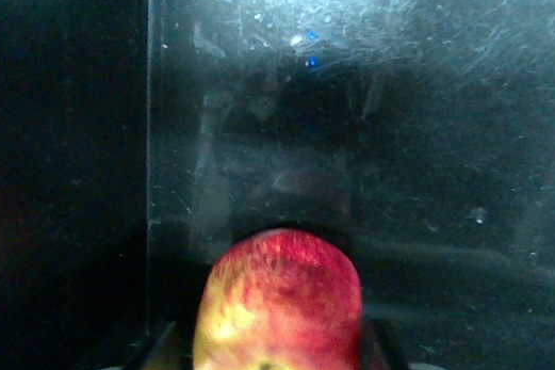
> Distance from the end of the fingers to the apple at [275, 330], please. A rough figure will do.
roughly 3cm
